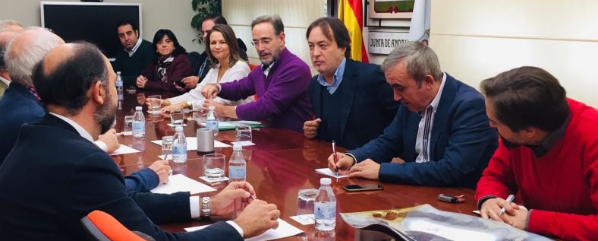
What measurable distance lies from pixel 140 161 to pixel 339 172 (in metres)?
0.90

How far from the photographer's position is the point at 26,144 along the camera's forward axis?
1.54m

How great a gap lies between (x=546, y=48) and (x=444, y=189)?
180cm

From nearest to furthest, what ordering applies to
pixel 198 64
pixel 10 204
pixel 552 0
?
pixel 10 204
pixel 552 0
pixel 198 64

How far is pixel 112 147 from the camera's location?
3114 millimetres

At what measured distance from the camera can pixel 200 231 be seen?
1.69m

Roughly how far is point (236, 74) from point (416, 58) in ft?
8.17

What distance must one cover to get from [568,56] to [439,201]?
1887mm

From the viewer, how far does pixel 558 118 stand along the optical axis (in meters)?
1.96

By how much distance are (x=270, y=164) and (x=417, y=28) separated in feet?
7.76

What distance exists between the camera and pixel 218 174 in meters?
2.61

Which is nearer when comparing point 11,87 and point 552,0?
point 11,87

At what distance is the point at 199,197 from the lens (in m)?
2.05

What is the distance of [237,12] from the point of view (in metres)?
7.86

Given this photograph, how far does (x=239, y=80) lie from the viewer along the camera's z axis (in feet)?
15.8

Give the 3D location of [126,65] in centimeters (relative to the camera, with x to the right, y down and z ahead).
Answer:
(-185, -59, 712)

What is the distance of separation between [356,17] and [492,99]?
12.0 ft

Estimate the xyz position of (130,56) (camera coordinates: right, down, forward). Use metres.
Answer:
(-1.80, -0.68, 7.12)

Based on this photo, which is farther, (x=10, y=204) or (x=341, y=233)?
(x=341, y=233)

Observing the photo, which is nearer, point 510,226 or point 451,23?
point 510,226

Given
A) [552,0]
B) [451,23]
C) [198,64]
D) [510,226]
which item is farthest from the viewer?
[198,64]

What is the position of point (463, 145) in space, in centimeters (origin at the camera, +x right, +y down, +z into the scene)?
(63, 10, 262)

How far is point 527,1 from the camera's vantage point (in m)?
3.97
